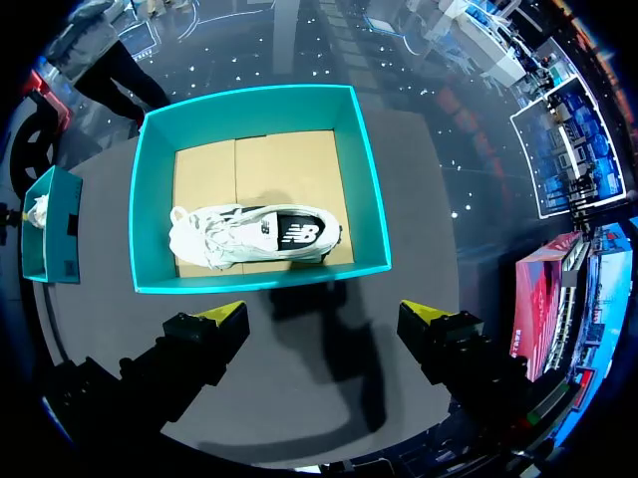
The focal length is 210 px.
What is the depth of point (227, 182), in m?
0.376
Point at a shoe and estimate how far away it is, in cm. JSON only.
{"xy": [215, 236], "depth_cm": 28.7}
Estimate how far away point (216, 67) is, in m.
0.408
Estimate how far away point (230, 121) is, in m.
0.330
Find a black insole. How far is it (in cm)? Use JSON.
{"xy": [300, 231], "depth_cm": 33.9}
